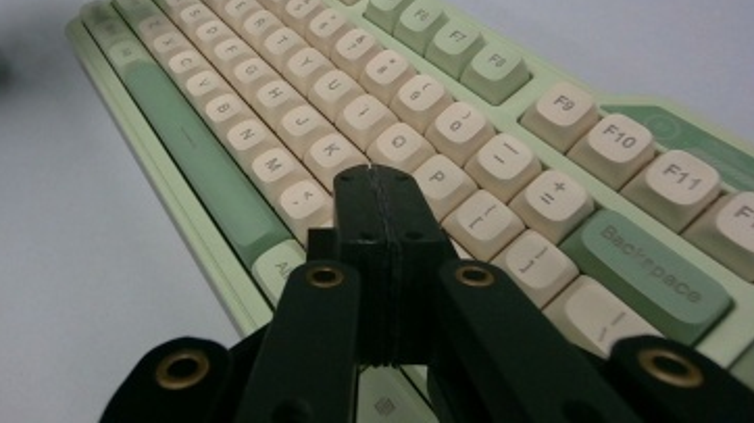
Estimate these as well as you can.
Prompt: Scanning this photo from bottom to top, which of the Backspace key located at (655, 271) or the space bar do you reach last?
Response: the space bar

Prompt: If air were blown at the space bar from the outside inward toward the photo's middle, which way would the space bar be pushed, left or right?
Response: right

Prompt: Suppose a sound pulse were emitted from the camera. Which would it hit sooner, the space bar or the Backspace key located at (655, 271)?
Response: the Backspace key

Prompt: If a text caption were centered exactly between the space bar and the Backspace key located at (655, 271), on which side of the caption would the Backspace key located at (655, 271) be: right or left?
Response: right

